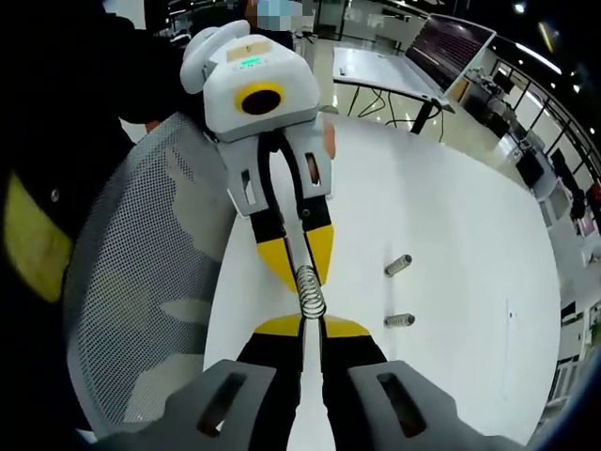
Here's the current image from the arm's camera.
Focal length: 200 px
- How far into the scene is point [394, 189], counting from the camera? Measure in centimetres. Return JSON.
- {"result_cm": 34.6}
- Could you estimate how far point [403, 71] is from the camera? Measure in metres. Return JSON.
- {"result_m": 0.359}
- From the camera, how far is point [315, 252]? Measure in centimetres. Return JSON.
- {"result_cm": 14.9}
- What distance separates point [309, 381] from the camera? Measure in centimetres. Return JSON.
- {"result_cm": 19.7}
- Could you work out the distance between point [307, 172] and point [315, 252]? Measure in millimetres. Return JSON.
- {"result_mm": 60}
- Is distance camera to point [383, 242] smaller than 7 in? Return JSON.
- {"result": false}
